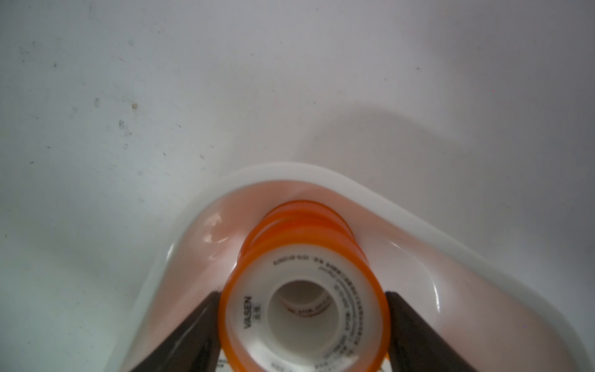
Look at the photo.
**Question:** Depth reading at the spot at <62, 81> (centimetres)? Leave out the unit.
**Answer:** 13.9

**Question:** depth from camera for the spot at <319, 110>
I need it in centimetres. Leave out the unit.
**Answer:** 13.0

**Question:** The spot at <103, 189> — depth (centimetres)? Leave out the unit.
**Answer:** 14.3

**Question:** Could you estimate how far the spot at <357, 301> is from the camera (centimetres)? Leave out the unit.
**Answer:** 7.8

**Question:** Assess if the spot at <308, 52> is at a larger distance from the camera than the spot at <78, 260>. Return a boolean.
**Answer:** False

**Question:** Depth estimate for the spot at <123, 37>, please. I need it in centimetres. Leave out the unit.
**Answer:** 13.4

